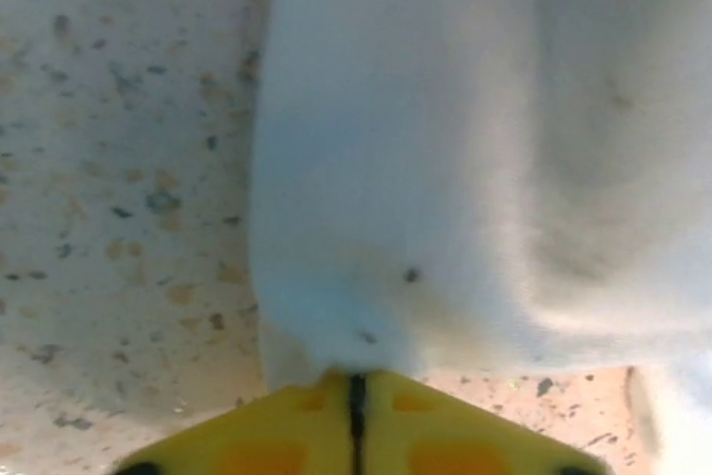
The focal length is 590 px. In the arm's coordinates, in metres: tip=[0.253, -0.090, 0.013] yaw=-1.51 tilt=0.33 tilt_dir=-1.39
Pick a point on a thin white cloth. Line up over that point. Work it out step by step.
Thin white cloth: pixel (548, 124)
Where the gripper would land: (353, 393)
Offset right in the picture ≈ 0.029 m
Offset up in the picture ≈ 0.042 m
Picture right, in the arm's axes = (cos(yaw), sin(yaw)) = (cos(-1.51), sin(-1.51)) = (0.061, -0.998)
Picture up, in the arm's axes = (-sin(yaw), cos(yaw)) = (0.998, 0.061)
Move = offset right × picture right + offset up × picture up = 0.029 × (0.061, -0.998) + 0.042 × (0.998, 0.061) = (0.044, -0.026) m
Goal = tip + move = (0.253, -0.090) + (0.044, -0.026) = (0.297, -0.116) m
Distance to move = √(0.044² + (-0.026)²) = 0.051 m
Lined up to begin with (within 0.02 m)? 0.051 ≥ 0.02, so no
